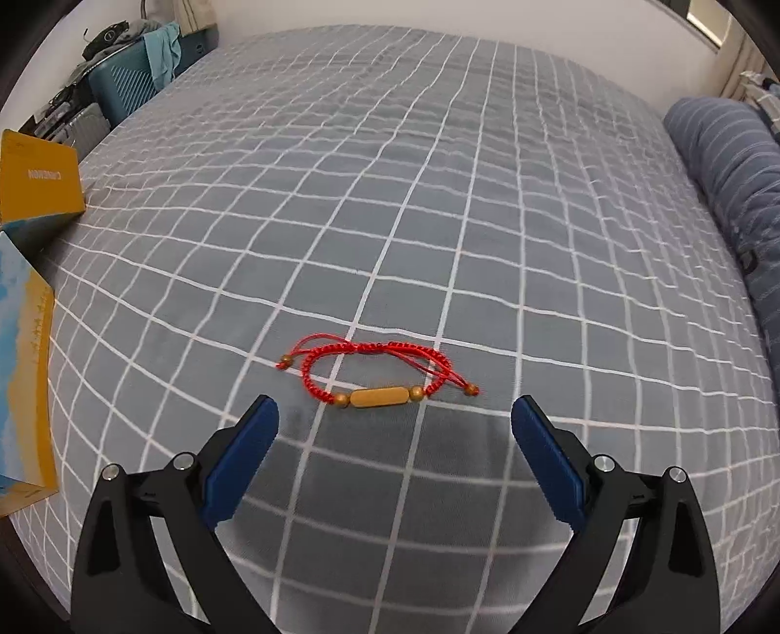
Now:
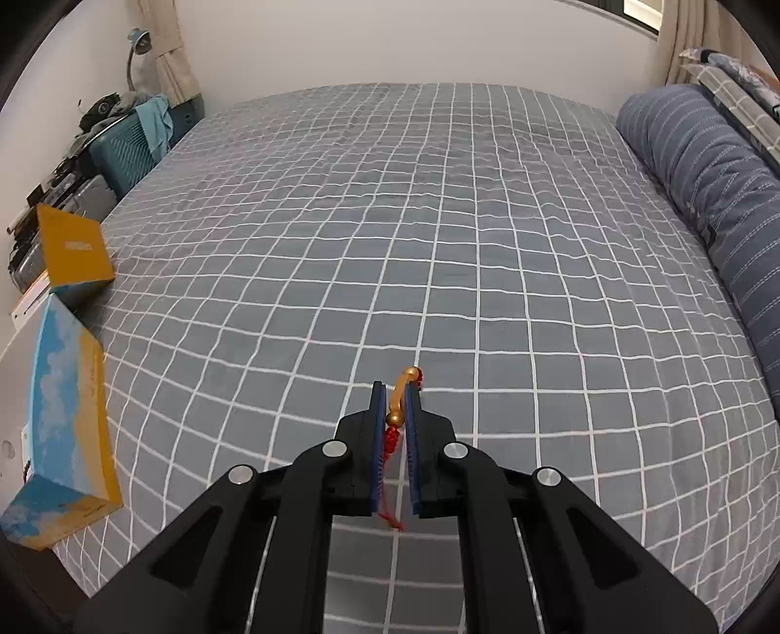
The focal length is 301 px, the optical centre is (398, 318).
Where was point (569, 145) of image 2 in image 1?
[615, 128]
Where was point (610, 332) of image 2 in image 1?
[664, 351]
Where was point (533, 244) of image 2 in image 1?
[584, 223]
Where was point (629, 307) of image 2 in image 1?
[682, 324]
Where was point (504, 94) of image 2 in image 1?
[551, 63]
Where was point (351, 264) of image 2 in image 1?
[355, 207]
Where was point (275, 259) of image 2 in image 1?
[257, 192]
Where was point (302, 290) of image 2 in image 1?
[284, 235]
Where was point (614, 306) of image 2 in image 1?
[669, 319]
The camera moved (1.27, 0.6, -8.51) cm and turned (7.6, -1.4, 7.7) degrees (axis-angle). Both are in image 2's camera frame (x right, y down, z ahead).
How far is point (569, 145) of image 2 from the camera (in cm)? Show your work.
In image 1: (615, 128)
Lens distortion: too large to triangulate
Depth by eye ≈ 54.5 cm
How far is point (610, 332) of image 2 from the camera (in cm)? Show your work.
In image 1: (664, 351)
Lens distortion: too large to triangulate
Depth by eye ≈ 25.1 cm
